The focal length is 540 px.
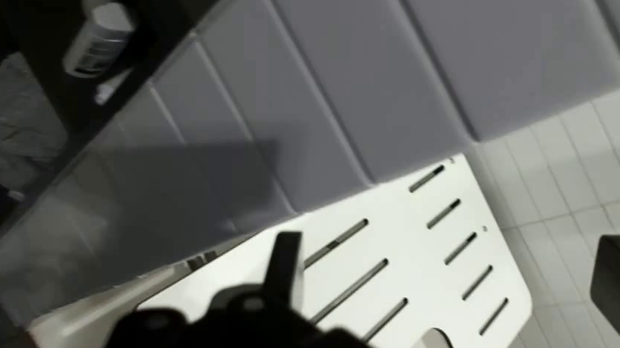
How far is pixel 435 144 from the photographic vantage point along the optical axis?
0.28m

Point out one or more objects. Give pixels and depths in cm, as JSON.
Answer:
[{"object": "white slotted panel", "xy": [425, 262], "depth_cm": 116.3}]

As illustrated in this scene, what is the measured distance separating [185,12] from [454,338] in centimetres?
97.7

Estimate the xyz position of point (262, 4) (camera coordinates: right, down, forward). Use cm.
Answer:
(-2.6, -9.7, 31.8)

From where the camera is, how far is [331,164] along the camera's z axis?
33.0 cm

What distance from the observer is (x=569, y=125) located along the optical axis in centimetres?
125.5

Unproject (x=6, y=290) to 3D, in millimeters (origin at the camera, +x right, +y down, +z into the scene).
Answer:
(-541, 210, 1010)

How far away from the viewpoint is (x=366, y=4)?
271mm

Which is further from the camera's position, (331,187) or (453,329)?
(453,329)

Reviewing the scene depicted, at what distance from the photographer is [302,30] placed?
11.99 inches

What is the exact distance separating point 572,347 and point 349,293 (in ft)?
2.90

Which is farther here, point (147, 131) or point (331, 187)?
point (147, 131)

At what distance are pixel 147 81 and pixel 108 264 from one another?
28.2cm

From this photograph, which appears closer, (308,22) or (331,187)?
(308,22)

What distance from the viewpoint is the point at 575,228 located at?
1.35 metres

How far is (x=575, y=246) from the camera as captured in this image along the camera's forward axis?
4.501 feet

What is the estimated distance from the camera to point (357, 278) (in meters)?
1.03

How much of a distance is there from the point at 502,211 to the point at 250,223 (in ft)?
4.00
